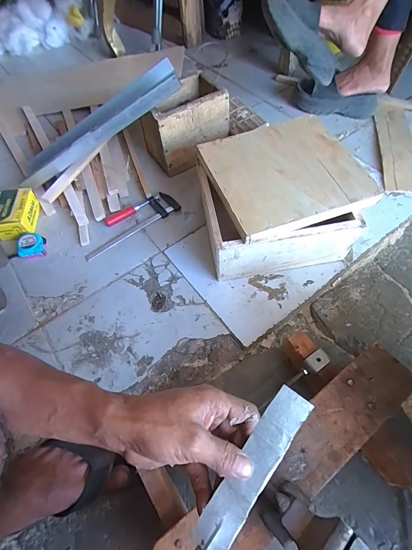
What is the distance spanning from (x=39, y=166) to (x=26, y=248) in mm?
231

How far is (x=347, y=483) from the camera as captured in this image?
17.96 inches

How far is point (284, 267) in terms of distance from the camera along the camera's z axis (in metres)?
0.632

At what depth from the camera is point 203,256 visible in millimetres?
665

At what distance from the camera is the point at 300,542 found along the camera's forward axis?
0.971 feet

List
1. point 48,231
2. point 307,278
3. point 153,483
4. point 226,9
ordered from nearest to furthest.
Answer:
point 153,483 < point 307,278 < point 48,231 < point 226,9

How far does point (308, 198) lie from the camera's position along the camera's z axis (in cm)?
55.2

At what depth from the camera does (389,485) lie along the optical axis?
448mm

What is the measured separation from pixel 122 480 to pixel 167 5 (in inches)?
56.54

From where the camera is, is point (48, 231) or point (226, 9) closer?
point (48, 231)

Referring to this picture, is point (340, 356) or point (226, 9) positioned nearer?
point (340, 356)

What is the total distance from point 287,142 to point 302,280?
29.8 cm

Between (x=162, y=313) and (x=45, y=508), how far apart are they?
34.2 cm

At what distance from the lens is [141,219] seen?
2.397 ft

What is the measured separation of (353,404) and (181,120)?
0.674 m

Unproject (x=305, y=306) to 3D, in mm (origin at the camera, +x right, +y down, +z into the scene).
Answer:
(207, 66, 621)

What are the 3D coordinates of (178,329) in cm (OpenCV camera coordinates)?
(-5.5, 10.8, 58.9)

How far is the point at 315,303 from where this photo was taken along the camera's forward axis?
62.4 cm

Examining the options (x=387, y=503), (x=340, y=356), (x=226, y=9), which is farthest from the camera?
(x=226, y=9)

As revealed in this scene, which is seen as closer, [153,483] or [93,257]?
[153,483]

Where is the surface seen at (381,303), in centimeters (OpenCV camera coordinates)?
(36.0, 5.9, 61.0)

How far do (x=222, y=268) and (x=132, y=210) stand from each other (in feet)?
0.969

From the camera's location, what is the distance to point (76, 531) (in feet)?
1.461
